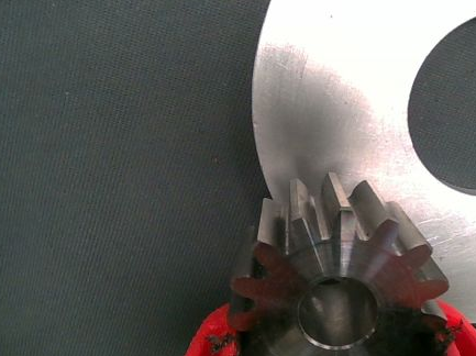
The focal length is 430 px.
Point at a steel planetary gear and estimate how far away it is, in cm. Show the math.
Pixel: (336, 281)
Edges: (255, 346), (416, 227)
Apparent size = sqrt((416 - 255)^2 + (346 - 227)^2) = 200 px
Physical size: about 3.8 cm
Distance from the camera = focal length * physical size / apparent size = 430 * 3.8 / 200 = 8.2 cm
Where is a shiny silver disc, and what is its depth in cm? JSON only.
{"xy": [361, 9], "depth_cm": 10.9}
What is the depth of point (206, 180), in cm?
13.4
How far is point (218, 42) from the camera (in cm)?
12.0
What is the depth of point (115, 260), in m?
0.146
